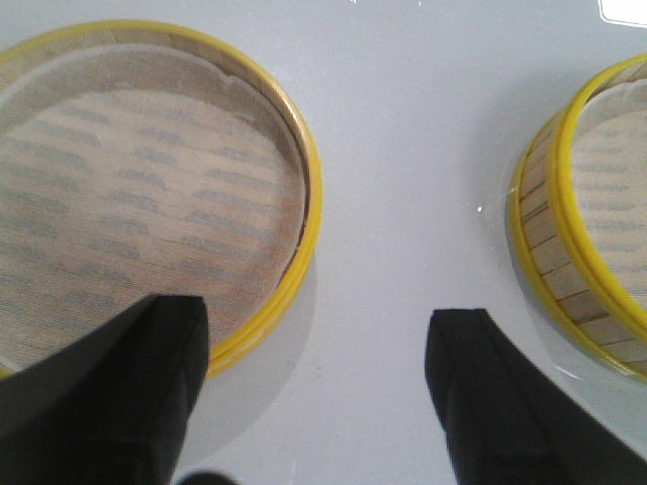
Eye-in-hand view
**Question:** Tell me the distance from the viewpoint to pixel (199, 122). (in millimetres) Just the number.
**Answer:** 332

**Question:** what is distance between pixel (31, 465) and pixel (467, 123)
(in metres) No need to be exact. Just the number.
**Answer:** 0.36

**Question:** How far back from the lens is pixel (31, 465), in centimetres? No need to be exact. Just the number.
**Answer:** 6

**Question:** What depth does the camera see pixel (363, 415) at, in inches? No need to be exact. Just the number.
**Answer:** 12

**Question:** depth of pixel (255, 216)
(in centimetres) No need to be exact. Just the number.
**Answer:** 31

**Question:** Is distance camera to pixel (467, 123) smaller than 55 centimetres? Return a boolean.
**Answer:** true

